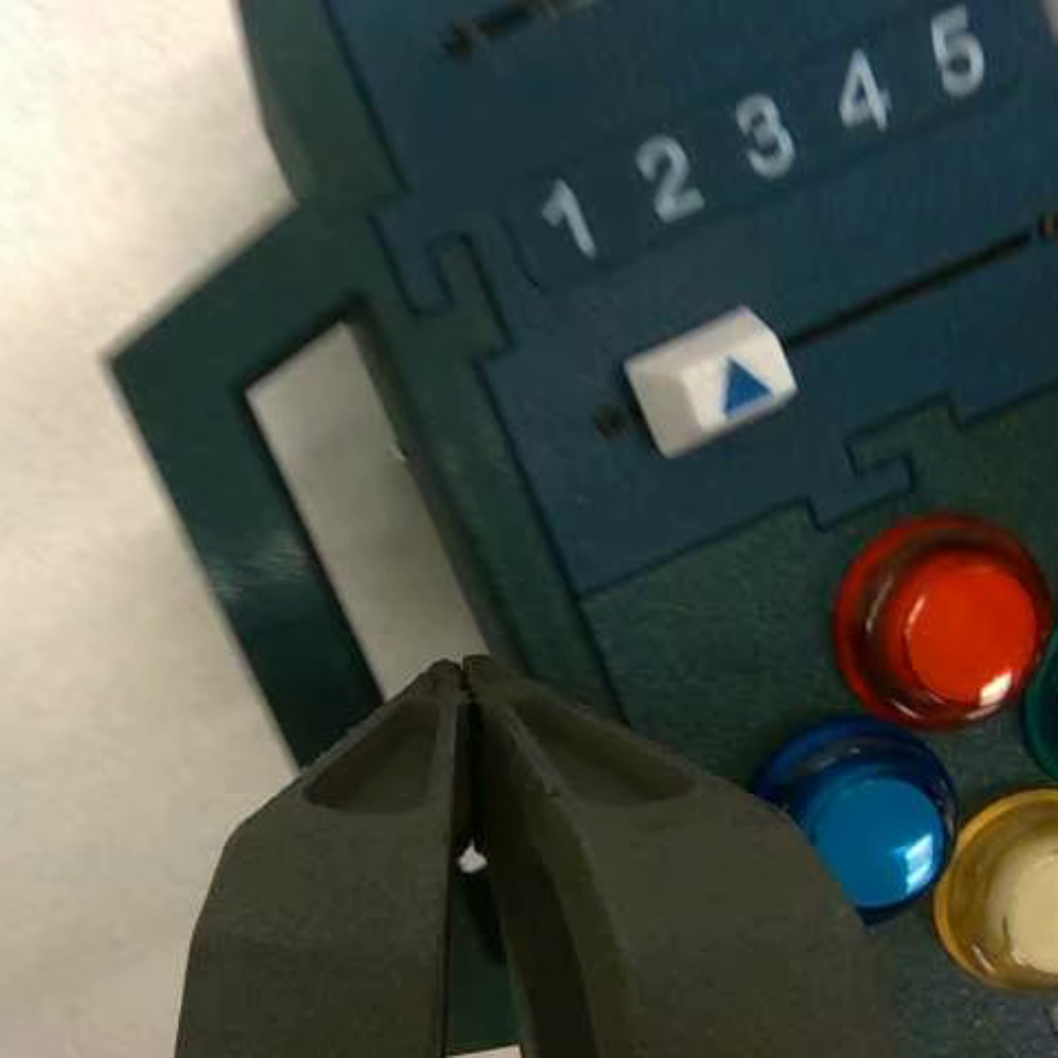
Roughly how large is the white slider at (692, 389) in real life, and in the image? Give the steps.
Real size ≈ 2.0 cm
Edges: (642, 412), (782, 348)
Apparent size = √((782 - 642)² + (412 - 348)²) = 154 px
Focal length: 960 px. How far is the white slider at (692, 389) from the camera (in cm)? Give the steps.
Distance = focal length · real size / apparent size = 960 · 2.0 / 154 = 12.5 cm
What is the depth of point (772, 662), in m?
0.14
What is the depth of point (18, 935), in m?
0.23
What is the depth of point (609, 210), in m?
0.13
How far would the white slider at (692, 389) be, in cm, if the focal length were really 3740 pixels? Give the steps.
Distance = focal length · real size / apparent size = 3740 · 2.0 / 154 = 48.6 cm
